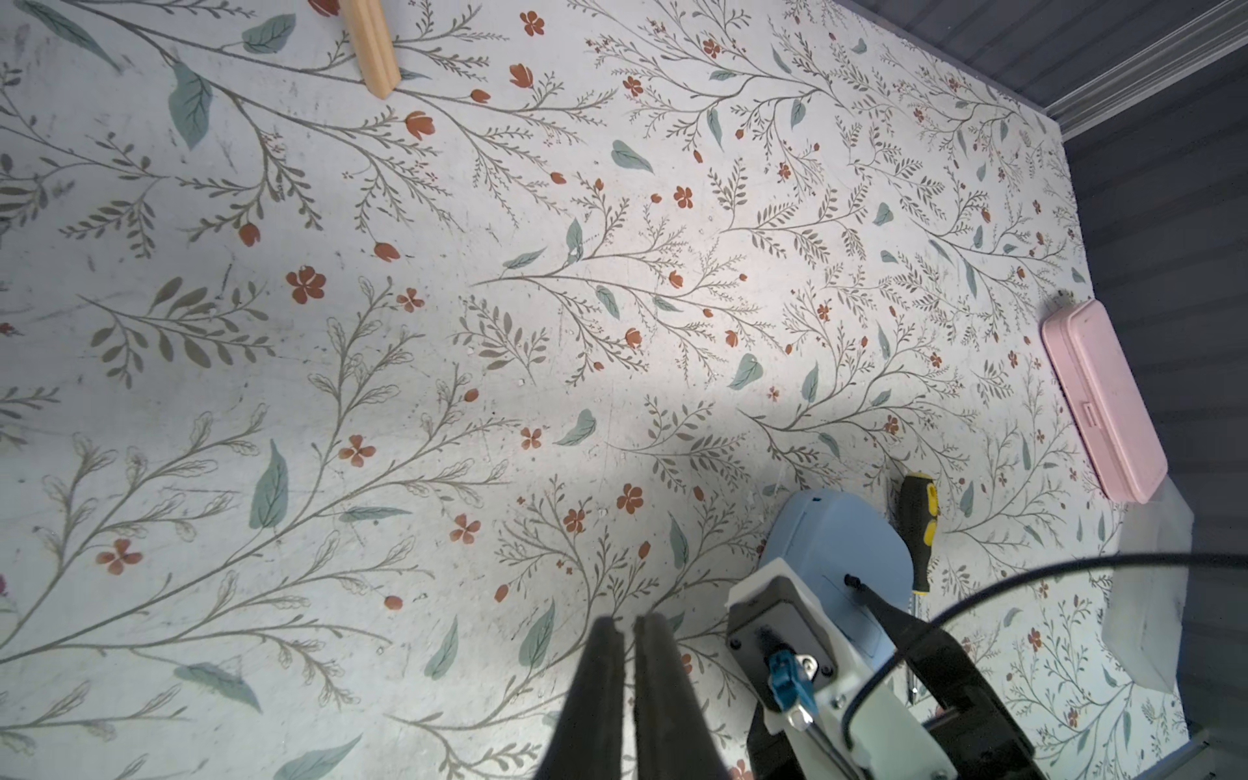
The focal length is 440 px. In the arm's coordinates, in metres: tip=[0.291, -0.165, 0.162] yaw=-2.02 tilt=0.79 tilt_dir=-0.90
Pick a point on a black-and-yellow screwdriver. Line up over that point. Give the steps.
Black-and-yellow screwdriver: at (918, 520)
Going straight down, the gripper lands at: (507, 556)
Offset right in the picture ≈ 0.295 m
Offset up in the picture ≈ 0.011 m
Picture right, in the arm's axes = (cos(yaw), sin(yaw)) = (cos(-2.02), sin(-2.02)) = (-0.434, -0.901)
Picture up, in the arm's axes = (-sin(yaw), cos(yaw)) = (0.901, -0.434)
Move = offset right × picture right + offset up × picture up = 0.295 × (-0.434, -0.901) + 0.011 × (0.901, -0.434) = (-0.118, -0.271) m
Target = tip + move = (0.291, -0.165) + (-0.118, -0.271) = (0.173, -0.436) m
Distance to move = √((-0.118)² + (-0.271)²) = 0.296 m
Lined up to begin with (within 0.02 m)? 0.296 ≥ 0.02, so no
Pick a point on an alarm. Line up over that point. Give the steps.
Alarm: at (838, 539)
Going straight down, the gripper lands at: (507, 556)
Offset right in the picture ≈ 0.183 m
Offset up in the picture ≈ 0.005 m
Picture right, in the arm's axes = (cos(yaw), sin(yaw)) = (cos(-2.02), sin(-2.02)) = (-0.434, -0.901)
Picture up, in the arm's axes = (-sin(yaw), cos(yaw)) = (0.901, -0.434)
Move = offset right × picture right + offset up × picture up = 0.183 × (-0.434, -0.901) + 0.005 × (0.901, -0.434) = (-0.075, -0.167) m
Target = tip + move = (0.291, -0.165) + (-0.075, -0.167) = (0.216, -0.332) m
Distance to move = √((-0.075)² + (-0.167)²) = 0.183 m
Lined up to begin with (within 0.02 m)? 0.183 ≥ 0.02, so no
